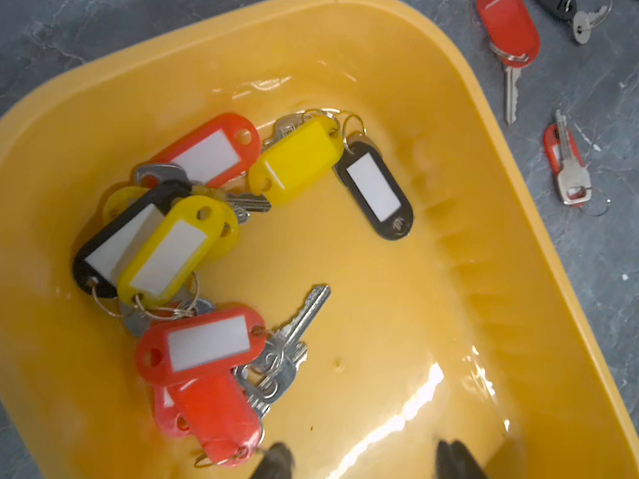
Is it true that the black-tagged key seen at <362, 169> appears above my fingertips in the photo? yes
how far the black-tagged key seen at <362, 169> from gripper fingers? 0.124 meters
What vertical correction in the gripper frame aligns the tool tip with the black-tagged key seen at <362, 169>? up: 0.023 meters
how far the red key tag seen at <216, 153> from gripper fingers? 0.121 meters
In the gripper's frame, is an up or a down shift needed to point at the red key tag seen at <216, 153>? up
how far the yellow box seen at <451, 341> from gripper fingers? 0.122 meters
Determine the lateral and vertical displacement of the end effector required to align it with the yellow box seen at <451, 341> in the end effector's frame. right: 0.045 meters; down: 0.055 meters
